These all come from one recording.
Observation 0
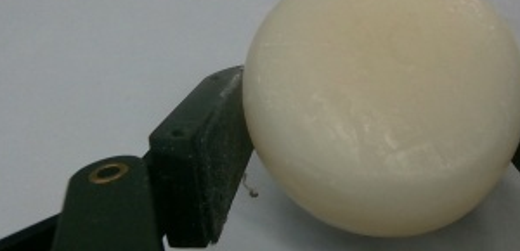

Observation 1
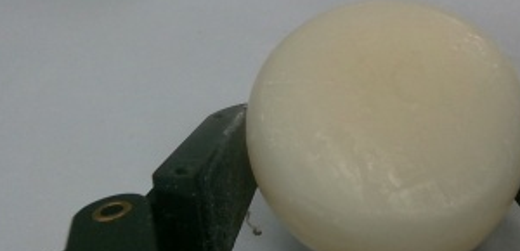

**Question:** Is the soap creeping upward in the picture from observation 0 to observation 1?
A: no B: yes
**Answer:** A

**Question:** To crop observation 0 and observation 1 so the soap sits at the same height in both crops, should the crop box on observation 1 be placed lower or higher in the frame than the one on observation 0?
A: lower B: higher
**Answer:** A

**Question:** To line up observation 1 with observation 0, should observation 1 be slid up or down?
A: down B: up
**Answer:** B

